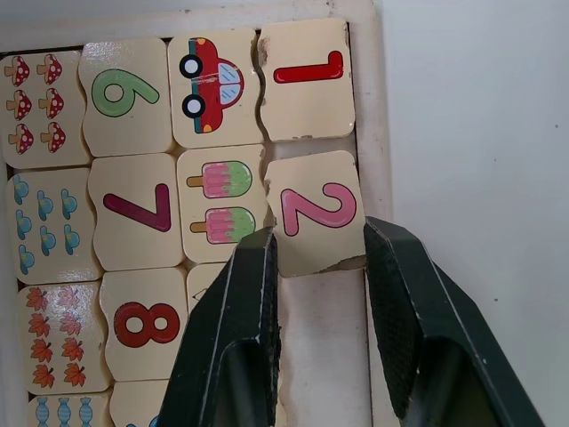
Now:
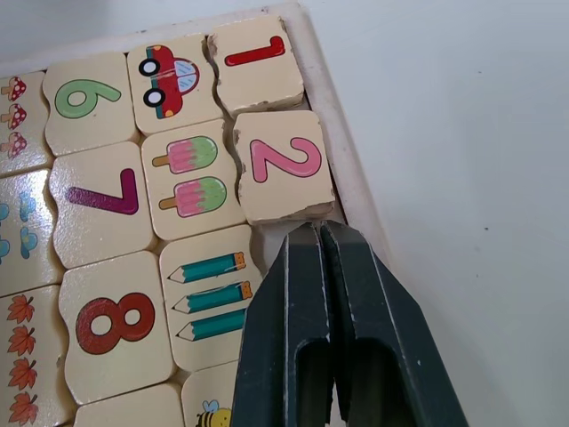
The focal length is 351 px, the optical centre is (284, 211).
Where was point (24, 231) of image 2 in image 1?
[67, 229]
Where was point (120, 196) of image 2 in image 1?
[154, 211]
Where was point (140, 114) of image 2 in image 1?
[178, 124]
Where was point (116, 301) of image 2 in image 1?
[148, 307]
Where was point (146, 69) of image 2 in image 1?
[187, 69]
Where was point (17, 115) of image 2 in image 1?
[54, 102]
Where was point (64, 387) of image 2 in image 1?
[105, 365]
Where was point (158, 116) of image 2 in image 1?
[196, 130]
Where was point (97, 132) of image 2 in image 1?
[134, 138]
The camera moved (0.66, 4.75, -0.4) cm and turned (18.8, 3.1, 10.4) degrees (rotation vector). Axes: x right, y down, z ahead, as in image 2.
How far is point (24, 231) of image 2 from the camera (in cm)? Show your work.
Same point in image 1: (67, 229)
Lens distortion: small
Corrected for the turn = (67, 229) rotated by (-18.8, -3.1, -10.4) degrees = (36, 402)
Disparity in y = 402 - 231 = 171 px
Pixels from centre = 402 - 211 = 191 px
Depth = (focal length * move down - pixels from centre * move ahead) / disparity = (351 * 4.75 - 191 * (-0.4)) / 171 = (1667.25 - (-76.4)) / 171 = 1743.65 / 171 = 10.2 cm
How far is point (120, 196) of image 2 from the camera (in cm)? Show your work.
Same point in image 1: (154, 211)
Lens distortion: small
Corrected for the turn = (154, 211) rotated by (-18.8, -3.1, -10.4) degrees = (135, 360)
Disparity in y = 360 - 196 = 164 px
Pixels from centre = 360 - 211 = 149 px
Depth = (focal length * move down - pixels from centre * move ahead) / disparity = (351 * 4.75 - 149 * (-0.4)) / 164 = (1667.25 - (-59.6)) / 164 = 1726.85 / 164 = 10.5 cm
